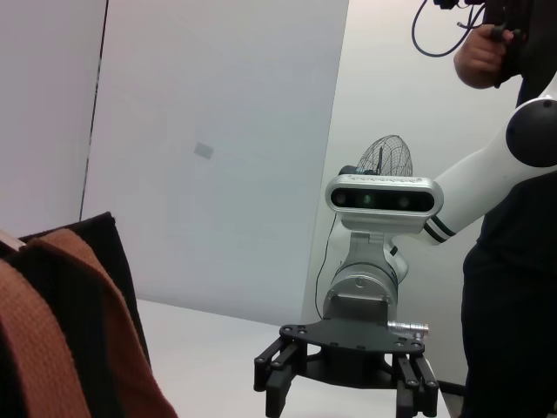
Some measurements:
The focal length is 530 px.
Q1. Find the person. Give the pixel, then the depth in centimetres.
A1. (514,287), 94.6 cm

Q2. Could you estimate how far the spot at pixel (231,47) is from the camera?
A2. approx. 83.9 cm

